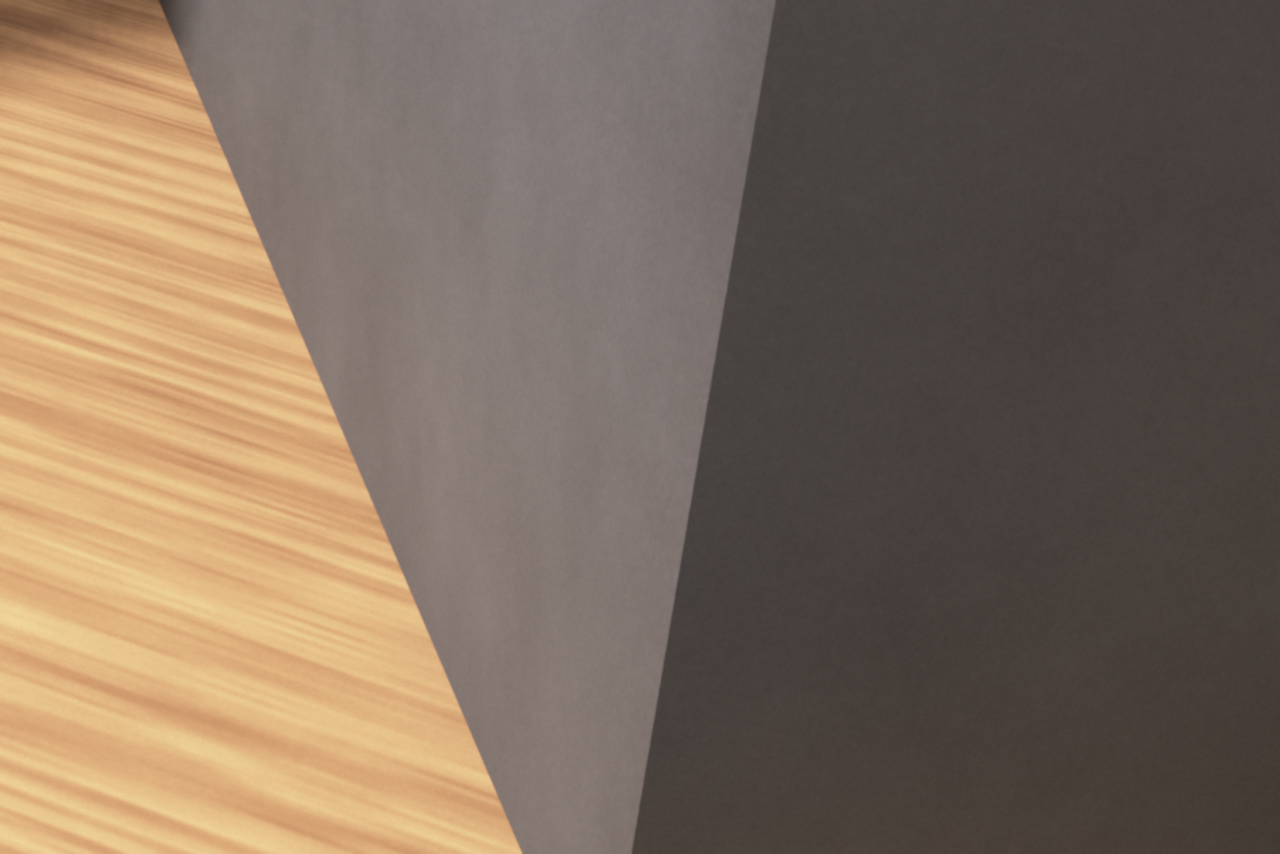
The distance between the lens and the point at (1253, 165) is 29.5 cm.
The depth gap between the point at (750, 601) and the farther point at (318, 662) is 9.3 cm.
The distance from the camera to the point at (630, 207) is 31.1 cm.
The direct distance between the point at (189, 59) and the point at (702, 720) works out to 33.2 cm.
